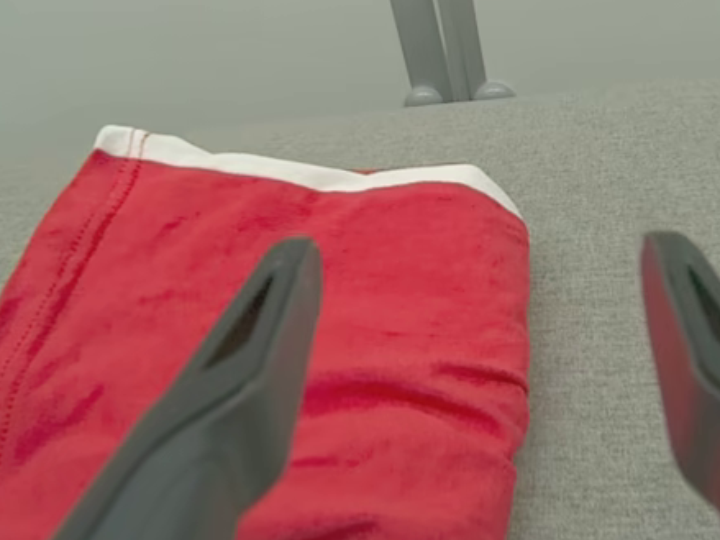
- From the camera's viewpoint, is the point at <686, 404> closer in than the point at <171, 99>? Reply YES or NO.
- YES.
- The point at <635, 228> to the point at <402, 140>, how far? Reply in plain English.
- The direct distance between the point at <635, 228> and the point at <402, 140> works out to 5.8 inches.
- I need the actual distance from the point at <532, 368> to the point at <686, 404>, not the on-screen one. Reply in plain English.
- The point at <532, 368> and the point at <686, 404> are 7.0 inches apart.
- Depth estimate for the point at <402, 140>, please. Reply in plain English.
- Seen from the camera, the point at <402, 140> lies at a depth of 16.3 inches.
- Need depth of the point at <714, 453> from the camera. Reply in plain English.
- The point at <714, 453> is at a depth of 3.2 inches.
- Give me the depth of the point at <635, 228>. Reply in plain English.
- The depth at the point at <635, 228> is 11.9 inches.
- Compute the depth of the point at <368, 74> in camera coordinates. Reply in plain English.
- The point at <368, 74> is at a depth of 30.6 inches.
- Depth to the point at <532, 368>, please. Reply in plain English.
- The estimated depth of the point at <532, 368> from the camera is 10.3 inches.
